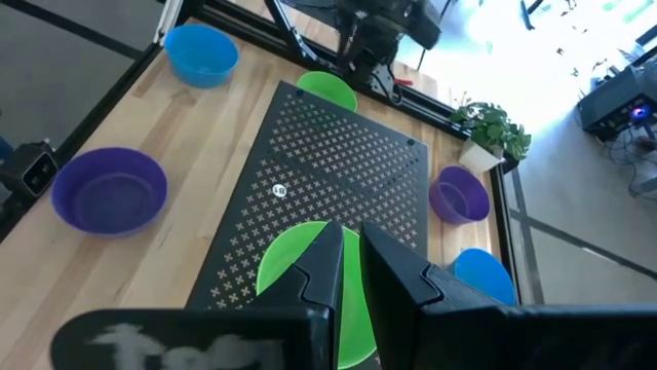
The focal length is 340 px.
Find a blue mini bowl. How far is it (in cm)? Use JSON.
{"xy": [203, 56], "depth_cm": 60.8}
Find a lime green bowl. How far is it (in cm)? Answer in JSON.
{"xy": [322, 83], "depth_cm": 66.0}
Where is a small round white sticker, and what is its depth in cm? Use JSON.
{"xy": [279, 190], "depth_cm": 35.5}
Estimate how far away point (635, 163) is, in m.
3.044
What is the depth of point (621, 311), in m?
0.036
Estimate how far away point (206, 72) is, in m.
0.547
